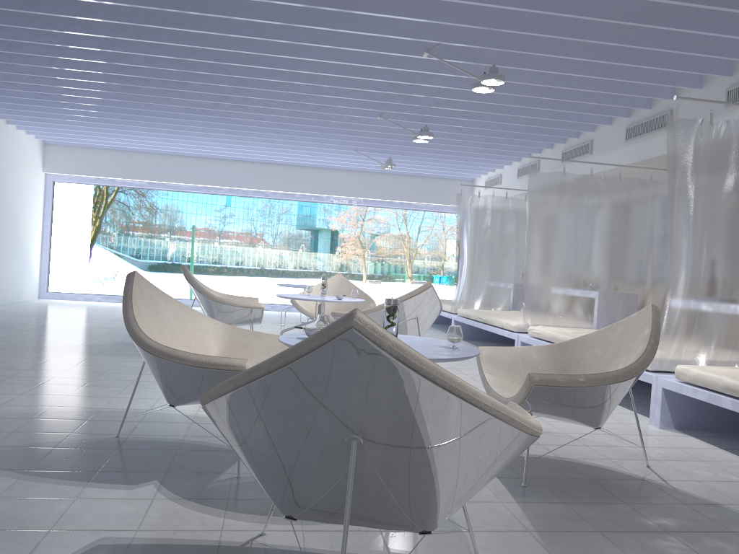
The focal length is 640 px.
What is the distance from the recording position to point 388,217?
12.7 m

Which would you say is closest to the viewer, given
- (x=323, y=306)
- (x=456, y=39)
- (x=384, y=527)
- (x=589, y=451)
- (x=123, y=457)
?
(x=384, y=527)

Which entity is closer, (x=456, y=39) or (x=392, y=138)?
(x=456, y=39)

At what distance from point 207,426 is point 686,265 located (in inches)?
114

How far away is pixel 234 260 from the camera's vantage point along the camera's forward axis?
483 inches

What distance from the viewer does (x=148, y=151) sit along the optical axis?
10250 mm

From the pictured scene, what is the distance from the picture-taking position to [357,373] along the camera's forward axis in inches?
50.6

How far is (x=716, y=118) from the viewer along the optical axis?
498 cm

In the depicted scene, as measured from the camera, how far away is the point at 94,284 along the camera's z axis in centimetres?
1190

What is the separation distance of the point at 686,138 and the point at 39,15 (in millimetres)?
4579

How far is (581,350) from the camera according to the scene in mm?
3200

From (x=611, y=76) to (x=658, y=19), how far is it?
1.09 meters

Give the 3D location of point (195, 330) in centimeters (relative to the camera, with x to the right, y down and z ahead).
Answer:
(-84, 26, 309)

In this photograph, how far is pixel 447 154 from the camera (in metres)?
8.82

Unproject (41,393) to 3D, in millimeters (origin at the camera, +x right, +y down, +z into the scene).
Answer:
(-1878, 667, 3665)

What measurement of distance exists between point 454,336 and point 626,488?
0.95 m

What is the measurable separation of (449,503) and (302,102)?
552 cm

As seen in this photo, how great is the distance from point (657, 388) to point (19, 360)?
4353mm

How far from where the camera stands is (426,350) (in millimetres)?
2474

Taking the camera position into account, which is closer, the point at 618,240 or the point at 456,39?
the point at 456,39

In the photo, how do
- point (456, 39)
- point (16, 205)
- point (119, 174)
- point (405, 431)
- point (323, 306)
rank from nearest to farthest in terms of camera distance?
point (405, 431) < point (456, 39) < point (323, 306) < point (16, 205) < point (119, 174)

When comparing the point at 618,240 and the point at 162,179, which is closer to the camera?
the point at 618,240

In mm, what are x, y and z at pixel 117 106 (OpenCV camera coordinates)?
(-2827, -1913, 7174)
